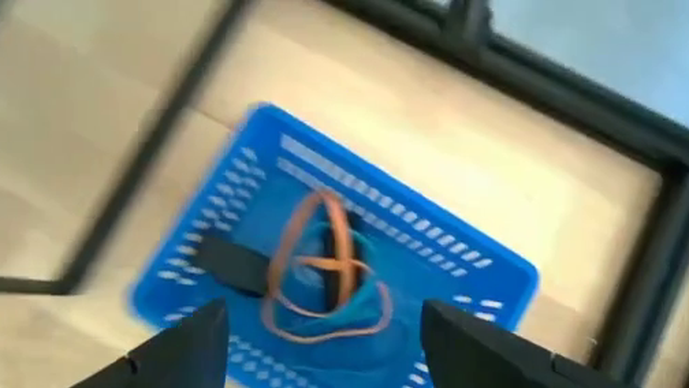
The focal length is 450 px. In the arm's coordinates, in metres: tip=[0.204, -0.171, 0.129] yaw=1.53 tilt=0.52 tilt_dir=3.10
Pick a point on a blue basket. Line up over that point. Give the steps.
Blue basket: at (332, 342)
Going straight down, the gripper lands at: (309, 318)
Error right in the picture ≈ 0.014 m
Error up in the picture ≈ -0.012 m
Picture right, in the arm's axes = (cos(yaw), sin(yaw)) = (cos(1.53), sin(1.53)) = (0.041, 0.999)
Picture up, in the arm's axes = (-sin(yaw), cos(yaw)) = (-0.999, 0.041)
Move = error right · picture right + error up · picture up = 0.014 · (0.041, 0.999) + (-0.012) · (-0.999, 0.041) = (0.013, 0.013) m
Target = tip + move = (0.204, -0.171) + (0.013, 0.013) = (0.217, -0.158) m
Length of the move = √(0.013² + 0.013²) = 0.018 m
Lined up to begin with (within 0.02 m)? 0.018 < 0.02, so yes
